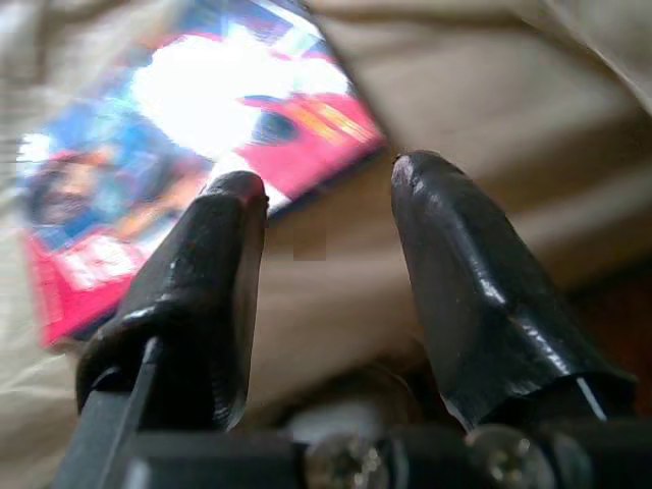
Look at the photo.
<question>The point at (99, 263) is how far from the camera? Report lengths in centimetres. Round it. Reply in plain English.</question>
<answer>Roughly 23 cm from the viewpoint.</answer>
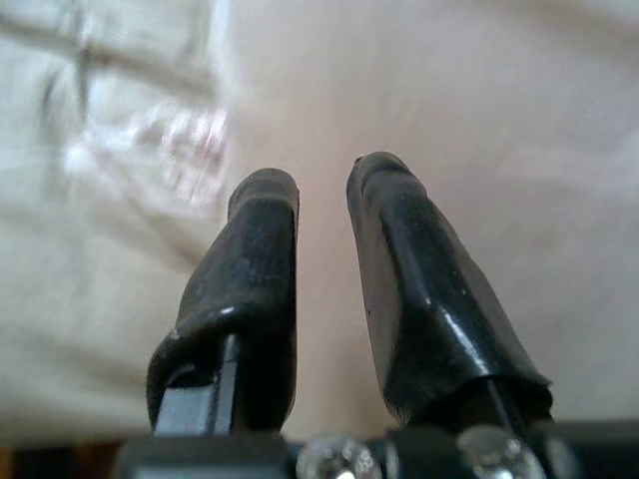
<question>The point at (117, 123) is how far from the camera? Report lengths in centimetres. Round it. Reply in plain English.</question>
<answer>Roughly 27 cm from the viewpoint.</answer>
